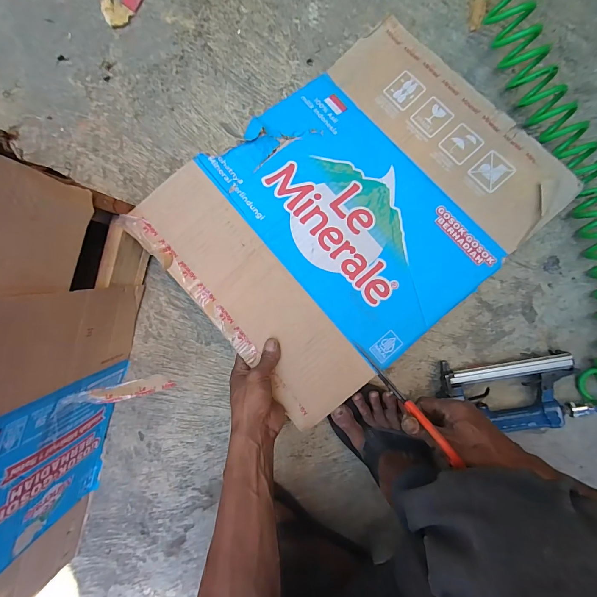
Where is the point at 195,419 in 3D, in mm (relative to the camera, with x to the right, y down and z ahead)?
(-181, 213, 586)

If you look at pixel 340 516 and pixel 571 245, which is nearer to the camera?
pixel 571 245

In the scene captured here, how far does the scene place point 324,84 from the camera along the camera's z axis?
51.0cm

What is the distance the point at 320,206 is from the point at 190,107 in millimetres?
299

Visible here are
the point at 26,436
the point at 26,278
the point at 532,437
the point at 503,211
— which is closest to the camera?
the point at 26,278

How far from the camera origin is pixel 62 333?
41.8 centimetres

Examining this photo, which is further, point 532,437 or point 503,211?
point 532,437

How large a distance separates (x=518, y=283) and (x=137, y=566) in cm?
81.9

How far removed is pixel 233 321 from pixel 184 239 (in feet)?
0.455

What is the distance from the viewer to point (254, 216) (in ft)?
1.570

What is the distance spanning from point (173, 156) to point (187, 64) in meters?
0.156

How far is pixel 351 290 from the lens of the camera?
18.32 inches

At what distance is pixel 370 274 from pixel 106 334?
1.330 ft

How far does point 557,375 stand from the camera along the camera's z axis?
0.471 metres

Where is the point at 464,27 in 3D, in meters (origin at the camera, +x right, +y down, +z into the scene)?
(0.257, -0.418, 0.492)

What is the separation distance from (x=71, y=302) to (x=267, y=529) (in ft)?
1.154

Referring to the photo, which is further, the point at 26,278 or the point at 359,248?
the point at 359,248

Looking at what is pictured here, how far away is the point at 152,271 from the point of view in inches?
22.80

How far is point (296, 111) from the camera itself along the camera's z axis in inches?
19.71

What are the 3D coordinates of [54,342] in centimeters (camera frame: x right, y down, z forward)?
(-29.5, 5.3, 40.6)

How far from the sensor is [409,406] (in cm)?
40.6

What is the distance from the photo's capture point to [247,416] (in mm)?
400

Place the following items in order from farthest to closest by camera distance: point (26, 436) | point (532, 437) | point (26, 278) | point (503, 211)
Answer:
1. point (532, 437)
2. point (503, 211)
3. point (26, 436)
4. point (26, 278)
